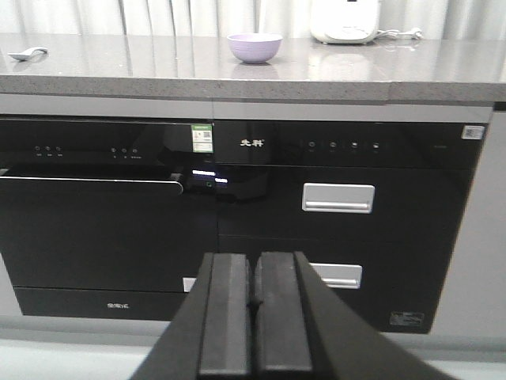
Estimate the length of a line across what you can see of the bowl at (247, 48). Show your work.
Actual size: about 11.5 cm
Edges: (230, 48), (278, 48)
Size in pixels = 278 - 230 = 48 px
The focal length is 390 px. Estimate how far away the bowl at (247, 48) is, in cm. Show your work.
Depth = focal length * actual size / size in pixels = 390 * 11.5 / 48 = 93.4 cm
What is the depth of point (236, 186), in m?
0.932
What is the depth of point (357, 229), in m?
0.971
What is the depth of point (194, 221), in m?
0.977
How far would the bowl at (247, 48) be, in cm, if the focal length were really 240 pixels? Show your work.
Depth = focal length * actual size / size in pixels = 240 * 11.5 / 48 = 57.5 cm
